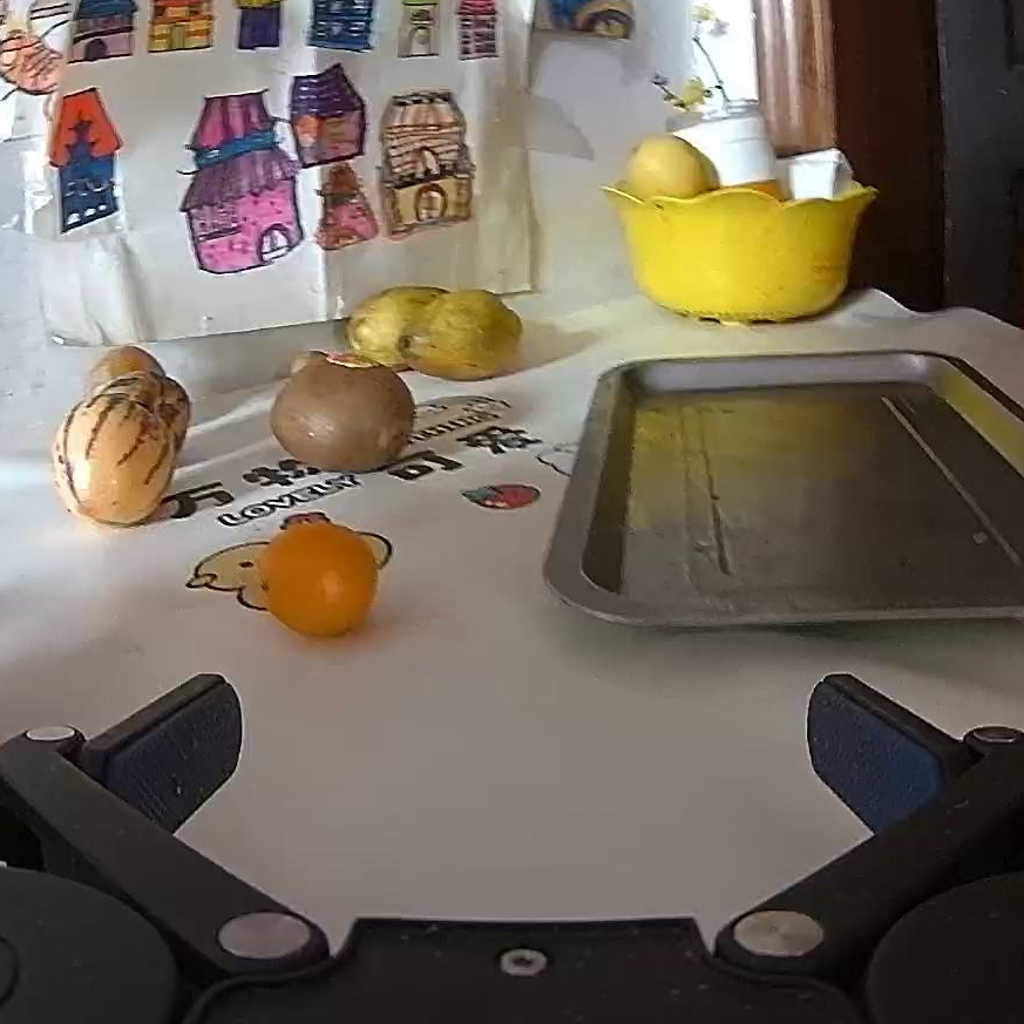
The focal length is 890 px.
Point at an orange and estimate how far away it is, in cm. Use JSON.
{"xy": [314, 571], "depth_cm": 24.4}
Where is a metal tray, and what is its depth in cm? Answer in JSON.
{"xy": [862, 486], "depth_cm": 33.5}
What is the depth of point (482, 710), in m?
0.216
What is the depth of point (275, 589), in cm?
24.6
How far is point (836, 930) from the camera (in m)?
0.055
